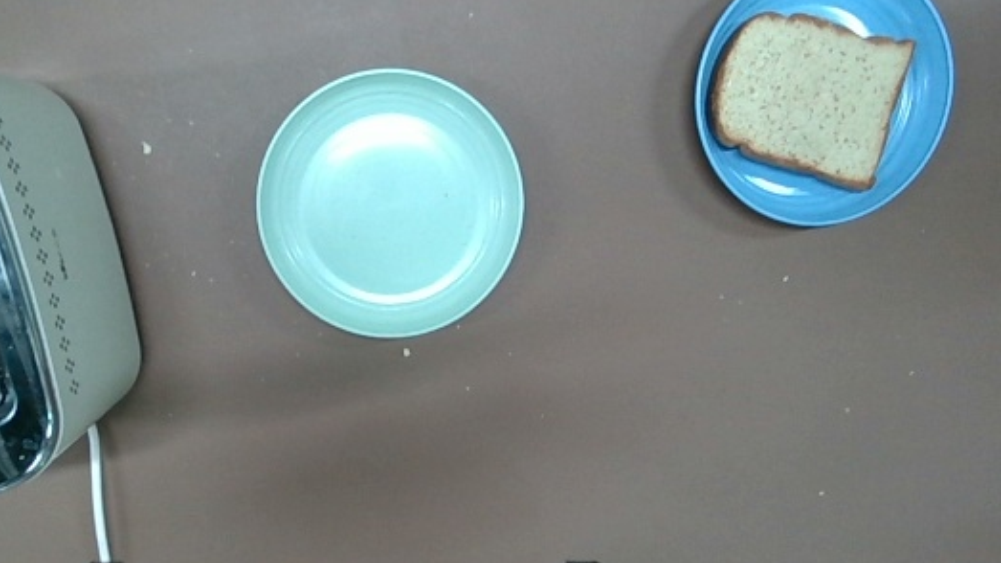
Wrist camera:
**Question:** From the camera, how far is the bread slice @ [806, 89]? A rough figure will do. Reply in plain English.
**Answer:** The bread slice @ [806, 89] has a depth from the camera of 55 cm.

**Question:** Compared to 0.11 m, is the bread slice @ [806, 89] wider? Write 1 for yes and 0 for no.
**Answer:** 1

